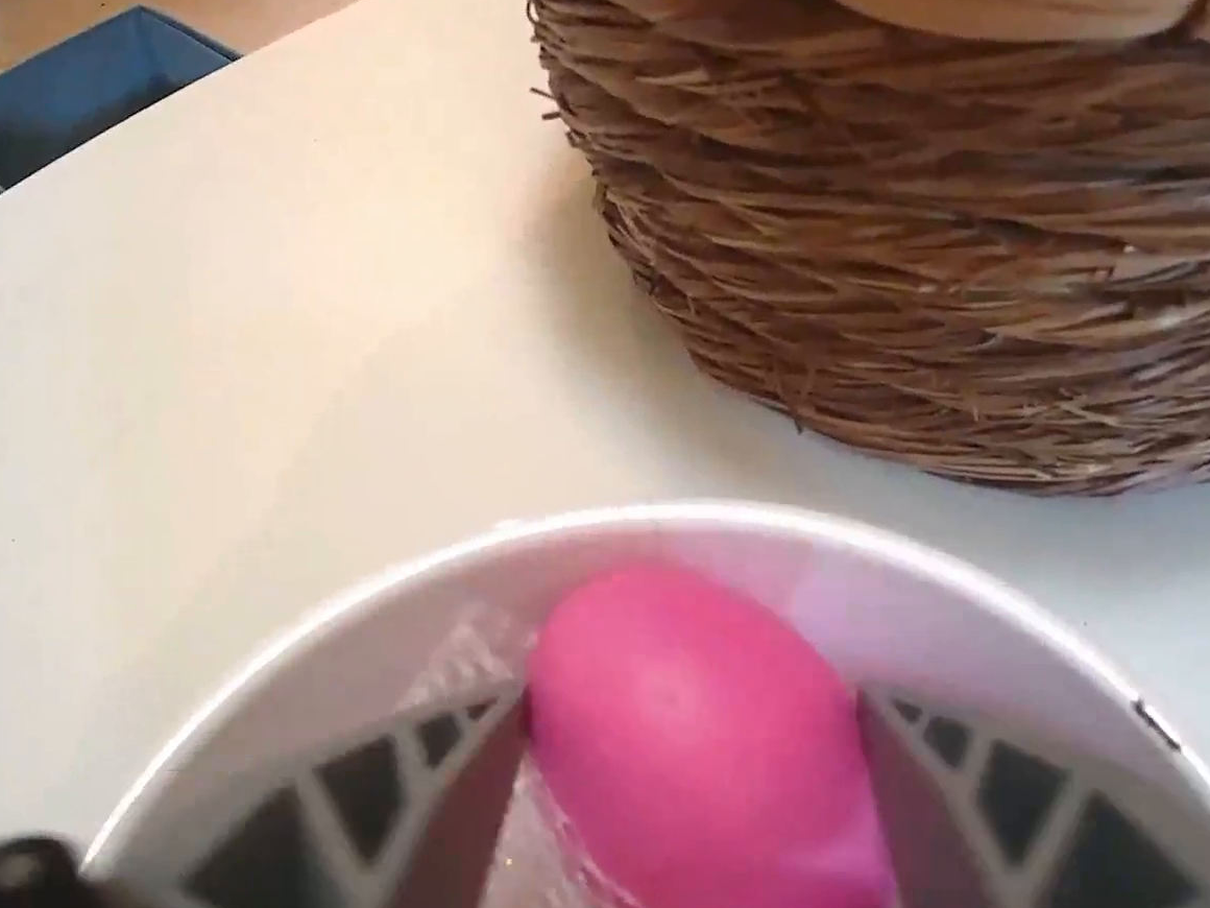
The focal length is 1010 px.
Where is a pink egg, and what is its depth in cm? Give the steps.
Position in the image: (691, 725)
Edge pixels: (574, 830), (853, 699)
Size in pixels = sqrt((853 - 574)**2 + (830 - 699)**2) = 308 px
Real size ~ 3.7 cm
Depth = focal length * real size / size in pixels = 1010 * 3.7 / 308 = 12.1 cm
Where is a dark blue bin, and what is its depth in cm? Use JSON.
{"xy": [97, 78], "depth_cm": 131.7}
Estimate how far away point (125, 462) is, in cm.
20.7
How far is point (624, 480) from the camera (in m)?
0.201
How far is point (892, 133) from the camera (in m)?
0.130
